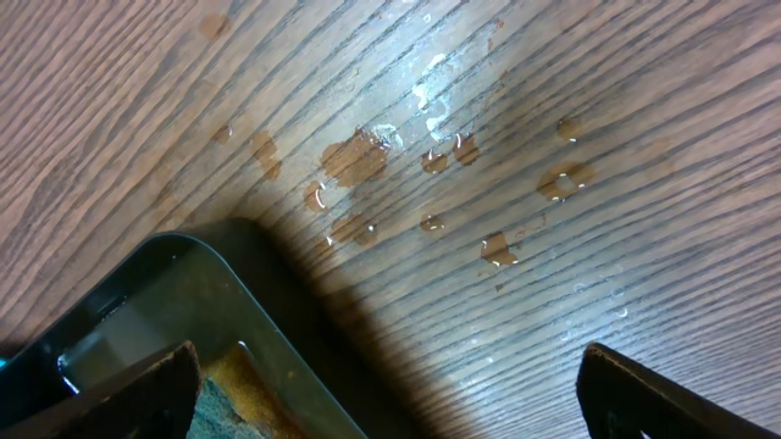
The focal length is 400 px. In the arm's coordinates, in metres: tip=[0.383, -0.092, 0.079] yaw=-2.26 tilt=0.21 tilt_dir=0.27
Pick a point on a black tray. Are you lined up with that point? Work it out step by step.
Black tray: pixel (183, 318)
Spot straight below the gripper: (420, 239)
Error right in the picture ≈ -0.124 m
Error up in the picture ≈ -0.053 m
Picture right, in the arm's axes = (cos(yaw), sin(yaw)) = (cos(-2.26), sin(-2.26)) = (-0.636, -0.772)
Picture up, in the arm's axes = (-sin(yaw), cos(yaw)) = (0.772, -0.636)
Move = error right * picture right + error up * picture up = -0.124 * (-0.636, -0.772) + (-0.053) * (0.772, -0.636) = (0.038, 0.129) m
Target = tip + move = (0.383, -0.092) + (0.038, 0.129) = (0.421, 0.037) m
Length of the move = sqrt(0.038^2 + 0.129^2) = 0.134 m
Lined up (within 0.02 m)? 0.134 >= 0.02, so no
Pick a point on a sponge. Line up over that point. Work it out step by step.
Sponge: pixel (238, 396)
Spot straight below the gripper: (420, 239)
Error right in the picture ≈ -0.085 m
Error up in the picture ≈ -0.081 m
Picture right, in the arm's axes = (cos(yaw), sin(yaw)) = (cos(-2.26), sin(-2.26)) = (-0.636, -0.772)
Picture up, in the arm's axes = (-sin(yaw), cos(yaw)) = (0.772, -0.636)
Move = error right * picture right + error up * picture up = -0.085 * (-0.636, -0.772) + (-0.081) * (0.772, -0.636) = (-0.008, 0.117) m
Target = tip + move = (0.383, -0.092) + (-0.008, 0.117) = (0.375, 0.025) m
Length of the move = sqrt((-0.008)^2 + 0.117^2) = 0.117 m
Lined up before the move (within 0.02 m)? 0.117 >= 0.02, so no
